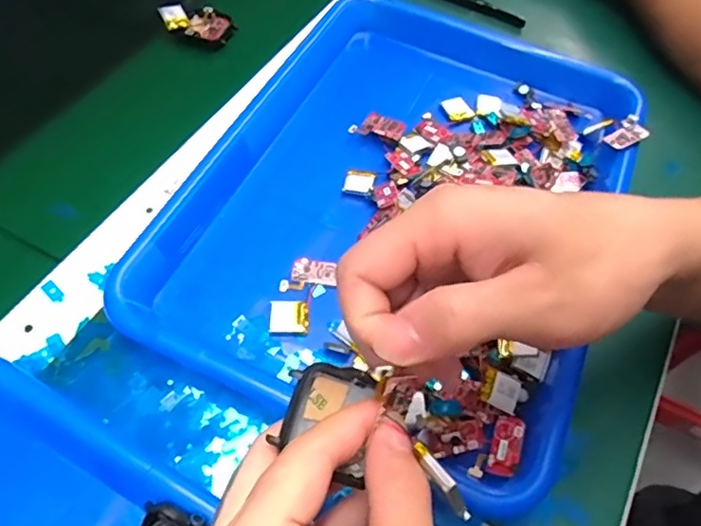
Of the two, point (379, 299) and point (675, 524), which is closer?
point (379, 299)

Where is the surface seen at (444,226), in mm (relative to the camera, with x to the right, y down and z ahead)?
(32, -12, 191)

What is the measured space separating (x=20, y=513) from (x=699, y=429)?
3.155 ft

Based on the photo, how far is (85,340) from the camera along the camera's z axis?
318 millimetres

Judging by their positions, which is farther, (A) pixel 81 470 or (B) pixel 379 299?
(A) pixel 81 470

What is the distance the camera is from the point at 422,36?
452mm

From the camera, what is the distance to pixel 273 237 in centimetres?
36.4

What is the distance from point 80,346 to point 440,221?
22.8cm

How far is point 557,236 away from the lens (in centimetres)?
18.4

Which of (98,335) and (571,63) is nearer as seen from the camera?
(98,335)

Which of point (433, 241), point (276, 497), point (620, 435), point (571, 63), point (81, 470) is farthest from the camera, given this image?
point (571, 63)

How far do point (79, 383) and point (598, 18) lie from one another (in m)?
0.516

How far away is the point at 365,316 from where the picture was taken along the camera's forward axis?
0.658 ft

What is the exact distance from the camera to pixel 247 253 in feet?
1.165

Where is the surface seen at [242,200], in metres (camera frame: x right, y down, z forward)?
(-0.072, -0.042, 0.373)

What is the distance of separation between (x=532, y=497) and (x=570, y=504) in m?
0.038

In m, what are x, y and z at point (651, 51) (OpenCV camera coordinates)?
(0.259, -0.182, 0.481)

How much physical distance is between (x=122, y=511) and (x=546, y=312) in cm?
22.0

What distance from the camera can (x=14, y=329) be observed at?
318 millimetres

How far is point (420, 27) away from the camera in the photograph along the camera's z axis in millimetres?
450

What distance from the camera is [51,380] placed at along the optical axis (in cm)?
30.6

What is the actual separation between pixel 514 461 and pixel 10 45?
29.78 inches

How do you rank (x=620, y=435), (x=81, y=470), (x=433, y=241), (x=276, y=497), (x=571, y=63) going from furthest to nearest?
(x=571, y=63), (x=620, y=435), (x=81, y=470), (x=433, y=241), (x=276, y=497)
